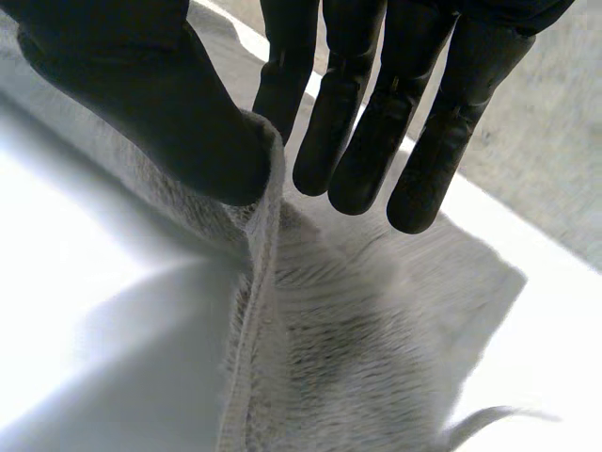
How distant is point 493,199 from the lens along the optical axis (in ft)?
2.008

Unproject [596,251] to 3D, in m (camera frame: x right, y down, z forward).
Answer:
(0.458, 0.044, 0.561)

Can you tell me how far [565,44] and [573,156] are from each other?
0.524 feet

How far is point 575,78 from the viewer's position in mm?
526

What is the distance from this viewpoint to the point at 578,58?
0.519m

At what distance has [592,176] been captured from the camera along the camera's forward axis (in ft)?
1.781

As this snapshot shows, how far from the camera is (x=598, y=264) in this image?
0.564m

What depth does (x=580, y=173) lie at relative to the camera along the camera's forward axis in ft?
1.802

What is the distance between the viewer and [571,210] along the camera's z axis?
0.566 m

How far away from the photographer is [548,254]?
1.803 feet

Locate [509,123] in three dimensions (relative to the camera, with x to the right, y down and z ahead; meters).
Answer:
(0.335, -0.157, 0.582)

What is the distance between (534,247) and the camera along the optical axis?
1.805 ft

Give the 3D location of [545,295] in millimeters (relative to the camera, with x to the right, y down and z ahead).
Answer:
(324, 95, 480)
